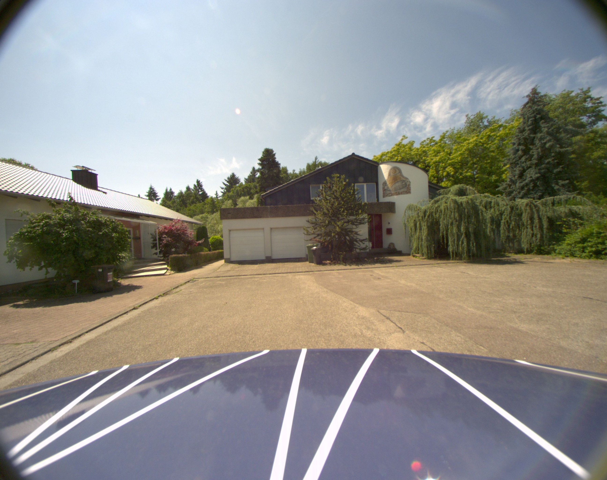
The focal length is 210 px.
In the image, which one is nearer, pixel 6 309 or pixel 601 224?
pixel 6 309

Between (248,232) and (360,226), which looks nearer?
(360,226)

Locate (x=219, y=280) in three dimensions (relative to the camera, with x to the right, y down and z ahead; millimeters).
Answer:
(-3767, 1705, 9456)

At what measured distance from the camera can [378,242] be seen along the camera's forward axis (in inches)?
610

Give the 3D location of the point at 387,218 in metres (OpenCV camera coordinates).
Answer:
(5.89, -1.71, 15.18)

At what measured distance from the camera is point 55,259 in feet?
21.3

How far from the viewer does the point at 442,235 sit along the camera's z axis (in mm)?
11542

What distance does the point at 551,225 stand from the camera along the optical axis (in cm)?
1106

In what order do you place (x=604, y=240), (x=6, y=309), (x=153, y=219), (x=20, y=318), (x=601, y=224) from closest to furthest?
1. (x=20, y=318)
2. (x=6, y=309)
3. (x=604, y=240)
4. (x=601, y=224)
5. (x=153, y=219)

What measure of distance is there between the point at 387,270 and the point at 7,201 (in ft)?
50.0

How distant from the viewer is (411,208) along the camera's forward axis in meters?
12.2

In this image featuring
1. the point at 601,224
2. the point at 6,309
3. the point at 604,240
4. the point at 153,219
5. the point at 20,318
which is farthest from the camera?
the point at 153,219

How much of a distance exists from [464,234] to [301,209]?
8838 millimetres

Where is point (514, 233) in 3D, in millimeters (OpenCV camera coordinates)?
(11612, -512, 11772)

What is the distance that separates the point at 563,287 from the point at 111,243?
14068 millimetres

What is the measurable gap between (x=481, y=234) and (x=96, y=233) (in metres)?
15.4

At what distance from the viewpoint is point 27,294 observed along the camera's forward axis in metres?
7.67

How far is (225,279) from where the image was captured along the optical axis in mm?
9629

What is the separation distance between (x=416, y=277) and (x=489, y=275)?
8.08ft

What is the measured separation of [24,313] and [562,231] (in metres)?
20.6

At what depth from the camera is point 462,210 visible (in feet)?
32.0

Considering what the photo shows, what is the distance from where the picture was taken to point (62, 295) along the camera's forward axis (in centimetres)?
688
